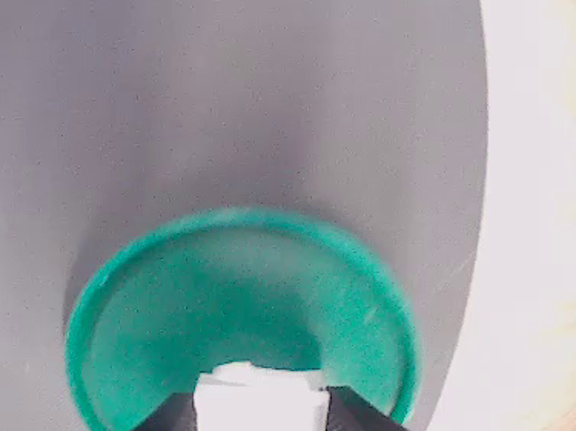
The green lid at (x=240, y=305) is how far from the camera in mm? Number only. 96
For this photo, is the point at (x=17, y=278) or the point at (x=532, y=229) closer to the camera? point at (x=17, y=278)
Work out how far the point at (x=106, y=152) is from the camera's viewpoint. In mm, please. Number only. 93
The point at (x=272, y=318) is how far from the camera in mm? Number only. 97
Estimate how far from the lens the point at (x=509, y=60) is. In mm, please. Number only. 112
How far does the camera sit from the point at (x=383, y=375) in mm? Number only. 101
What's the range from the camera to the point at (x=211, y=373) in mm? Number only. 94
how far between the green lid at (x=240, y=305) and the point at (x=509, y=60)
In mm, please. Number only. 108
